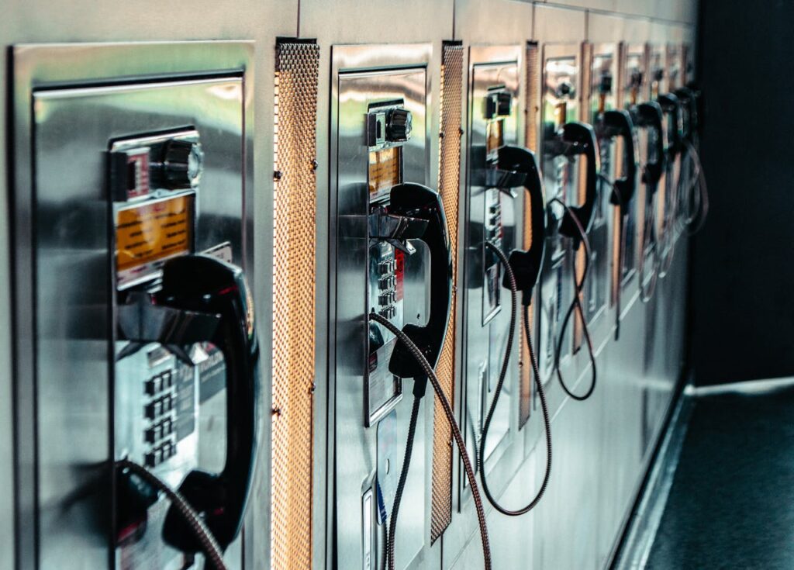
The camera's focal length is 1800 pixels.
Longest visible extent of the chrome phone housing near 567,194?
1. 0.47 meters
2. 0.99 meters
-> 1
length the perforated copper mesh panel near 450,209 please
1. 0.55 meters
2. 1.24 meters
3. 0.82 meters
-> 1
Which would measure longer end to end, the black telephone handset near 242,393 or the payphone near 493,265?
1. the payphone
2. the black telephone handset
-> 1
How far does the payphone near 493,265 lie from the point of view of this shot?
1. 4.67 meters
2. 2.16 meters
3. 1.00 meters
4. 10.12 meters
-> 2
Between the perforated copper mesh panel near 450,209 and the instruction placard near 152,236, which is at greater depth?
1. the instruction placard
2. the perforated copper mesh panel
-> 2
